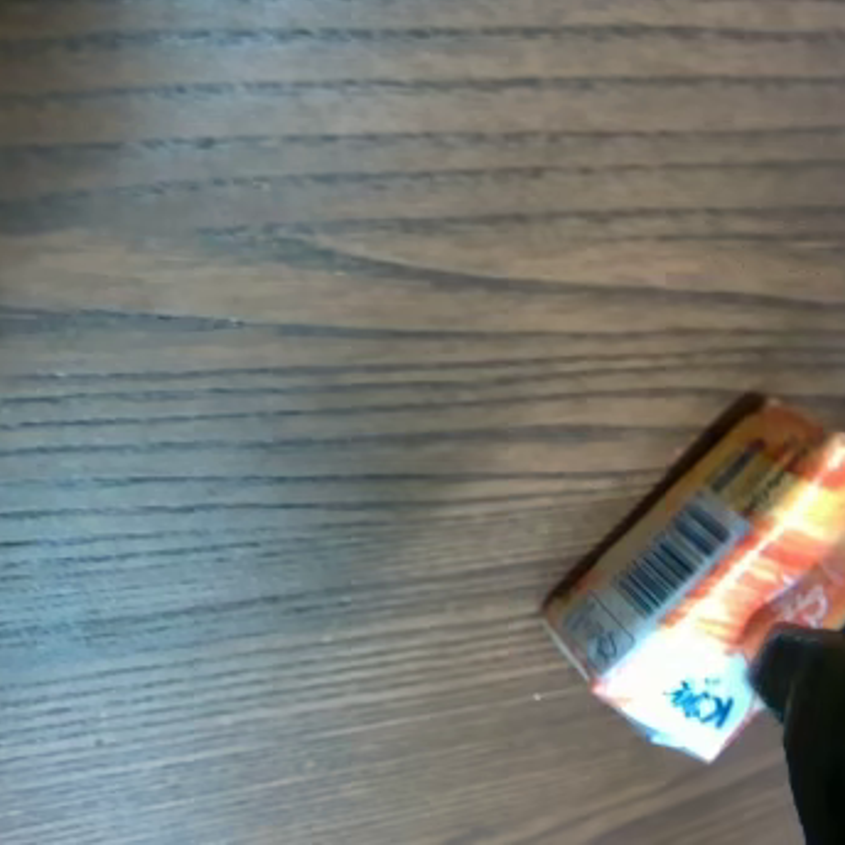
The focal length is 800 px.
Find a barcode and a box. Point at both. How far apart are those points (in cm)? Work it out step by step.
Barcode: pixel (703, 529), depth ≈ 17.2 cm
Box: pixel (774, 536), depth ≈ 16.4 cm
Difference in the image plane ≈ 1.2 cm
Depth difference = 17.2 - 16.4 = 0.8 cm
Distance = sqrt(difference in the image plane^2 + depth difference^2) = sqrt(1.2^2 + 0.8^2) = 1.4 cm
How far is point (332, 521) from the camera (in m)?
0.157
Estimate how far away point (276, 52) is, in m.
0.117
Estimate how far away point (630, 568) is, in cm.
17.9
